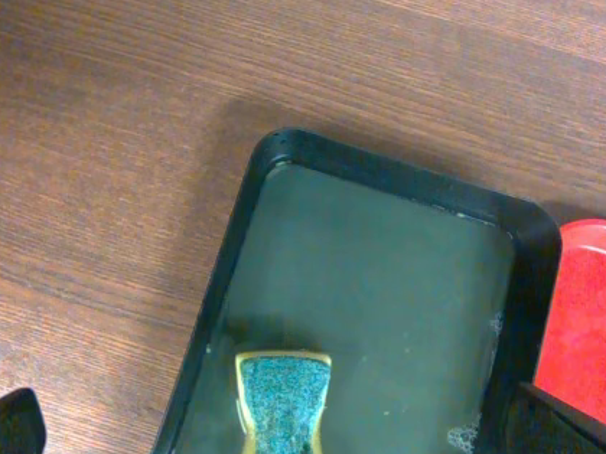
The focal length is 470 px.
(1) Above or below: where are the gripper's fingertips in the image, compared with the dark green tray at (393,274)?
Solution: In the image, the gripper's fingertips are below the dark green tray at (393,274).
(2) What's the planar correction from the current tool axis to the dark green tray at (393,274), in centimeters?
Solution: Move the gripper 7.5 cm to the right and 7.8 cm down.
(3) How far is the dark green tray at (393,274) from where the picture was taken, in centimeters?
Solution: 30.3 cm or so.
